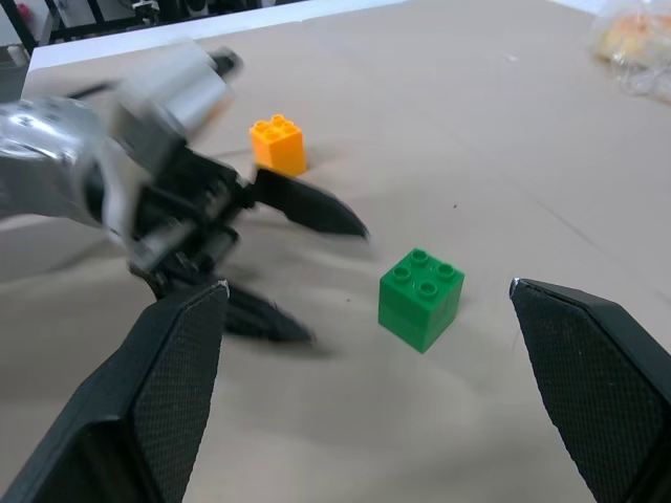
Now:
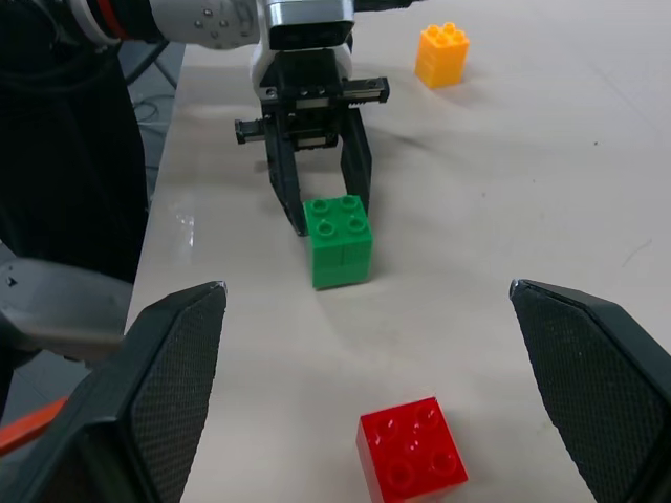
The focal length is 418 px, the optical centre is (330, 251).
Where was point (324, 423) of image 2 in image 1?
out of view
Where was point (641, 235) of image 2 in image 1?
hidden
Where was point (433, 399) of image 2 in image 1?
out of view
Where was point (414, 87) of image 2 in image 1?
hidden
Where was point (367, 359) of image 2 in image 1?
out of view
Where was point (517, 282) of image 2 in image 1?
on the gripper
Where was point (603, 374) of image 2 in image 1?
on the gripper
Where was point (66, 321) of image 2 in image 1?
out of view
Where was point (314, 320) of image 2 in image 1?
out of view
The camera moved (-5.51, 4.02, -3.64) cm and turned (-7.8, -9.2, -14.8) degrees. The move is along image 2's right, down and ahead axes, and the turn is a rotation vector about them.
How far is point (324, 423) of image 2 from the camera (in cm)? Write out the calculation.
Match in image 1: out of view, so can't triangulate
Depth ≈ 18.2 cm
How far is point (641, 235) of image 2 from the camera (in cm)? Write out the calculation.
Match in image 1: hidden, so can't triangulate
Depth ≈ 24.8 cm
